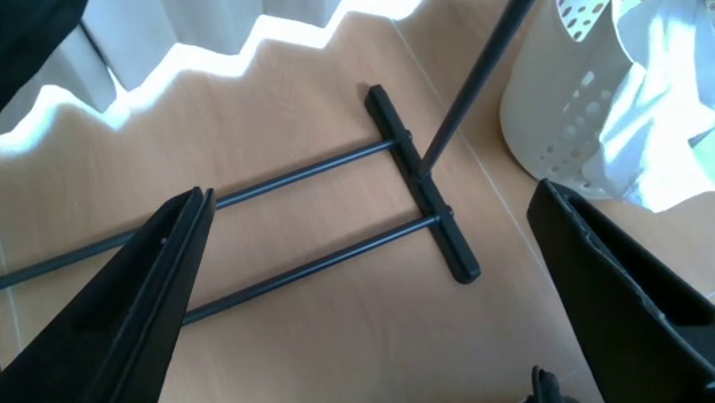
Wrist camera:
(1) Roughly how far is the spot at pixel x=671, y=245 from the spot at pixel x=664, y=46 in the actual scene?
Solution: Roughly 440 mm
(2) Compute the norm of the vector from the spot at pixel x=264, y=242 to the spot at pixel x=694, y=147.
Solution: Roughly 616 mm
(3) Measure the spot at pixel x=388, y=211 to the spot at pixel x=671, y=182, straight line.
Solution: Roughly 412 mm
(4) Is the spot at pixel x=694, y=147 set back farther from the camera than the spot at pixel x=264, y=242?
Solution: No
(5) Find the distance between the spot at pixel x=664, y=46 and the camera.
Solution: Roughly 543 mm
